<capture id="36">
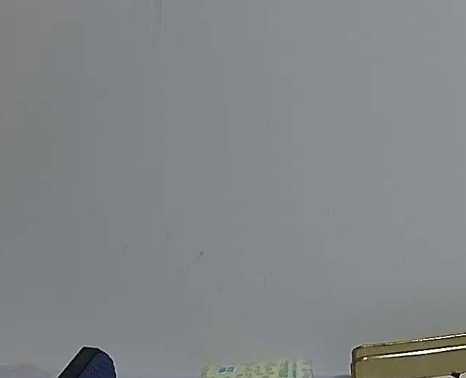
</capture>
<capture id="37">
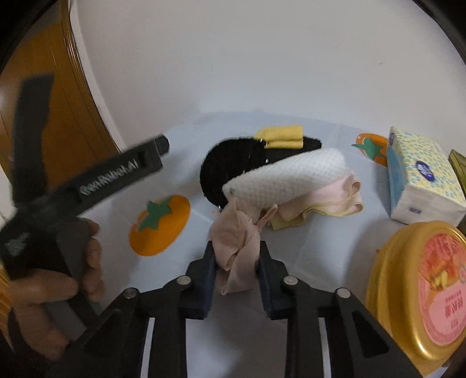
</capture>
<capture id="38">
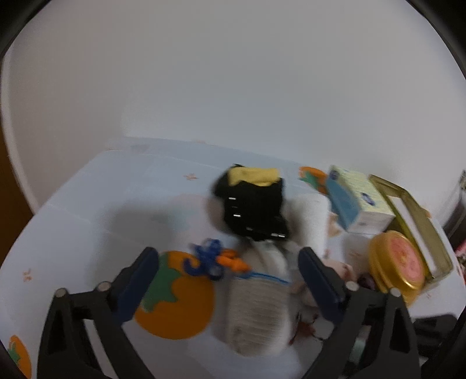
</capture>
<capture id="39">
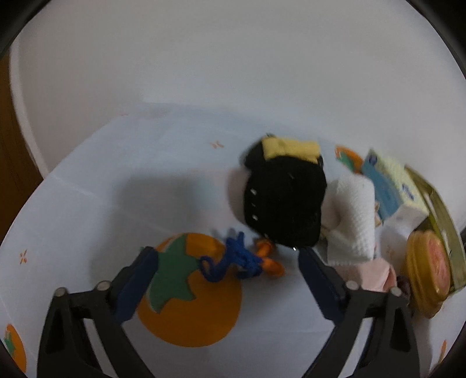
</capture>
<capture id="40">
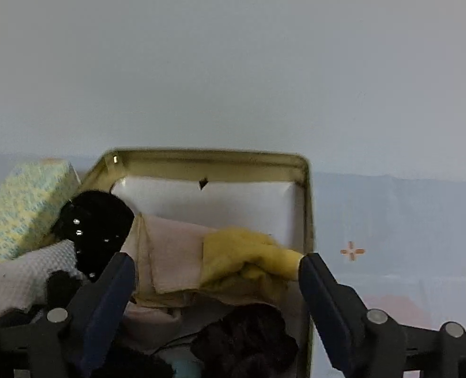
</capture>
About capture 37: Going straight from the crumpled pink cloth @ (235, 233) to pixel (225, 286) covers 1.4 inches.
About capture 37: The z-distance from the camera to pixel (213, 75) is 12.7 inches.
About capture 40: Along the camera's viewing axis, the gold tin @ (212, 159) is 11.7 inches out.
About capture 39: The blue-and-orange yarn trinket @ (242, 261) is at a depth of 4.8 inches.
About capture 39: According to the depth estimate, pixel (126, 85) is 14.0 inches from the camera.
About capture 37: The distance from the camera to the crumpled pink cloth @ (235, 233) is 4.1 inches.
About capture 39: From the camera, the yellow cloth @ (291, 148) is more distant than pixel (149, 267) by 4.4 inches.
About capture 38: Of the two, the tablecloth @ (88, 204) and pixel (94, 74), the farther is pixel (94, 74).
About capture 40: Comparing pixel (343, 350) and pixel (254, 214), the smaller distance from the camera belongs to pixel (343, 350).
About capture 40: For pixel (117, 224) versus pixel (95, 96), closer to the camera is pixel (117, 224).
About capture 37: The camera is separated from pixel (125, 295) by 2.5 inches.
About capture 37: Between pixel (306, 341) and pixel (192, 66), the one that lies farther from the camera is pixel (192, 66).
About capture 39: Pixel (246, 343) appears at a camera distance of 3.5 inches.
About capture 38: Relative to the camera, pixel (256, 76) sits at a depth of 12.1 inches.
